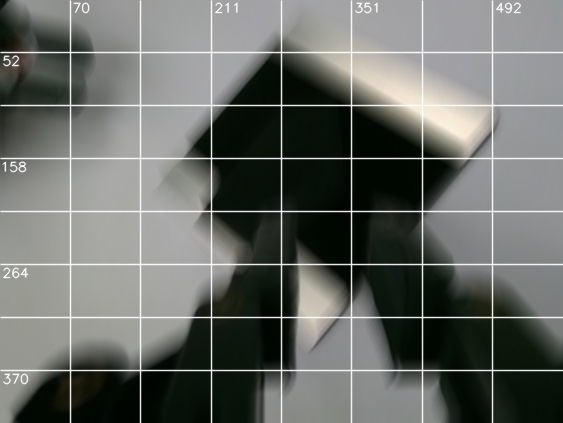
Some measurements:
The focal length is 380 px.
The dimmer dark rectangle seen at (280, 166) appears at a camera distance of 246 millimeters.
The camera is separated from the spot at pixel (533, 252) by 186 millimeters.
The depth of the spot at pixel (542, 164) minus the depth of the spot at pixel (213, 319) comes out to 129 millimeters.
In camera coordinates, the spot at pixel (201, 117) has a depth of 286 millimeters.
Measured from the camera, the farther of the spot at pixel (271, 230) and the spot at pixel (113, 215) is the spot at pixel (113, 215).
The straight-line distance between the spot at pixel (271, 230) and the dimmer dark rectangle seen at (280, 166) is 154 millimeters.
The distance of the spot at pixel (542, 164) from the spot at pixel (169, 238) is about 230 millimeters.
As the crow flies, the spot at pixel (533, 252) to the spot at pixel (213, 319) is 183 millimeters.
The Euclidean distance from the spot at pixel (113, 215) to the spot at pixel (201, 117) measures 97 millimeters.
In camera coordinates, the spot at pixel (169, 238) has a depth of 264 millimeters.
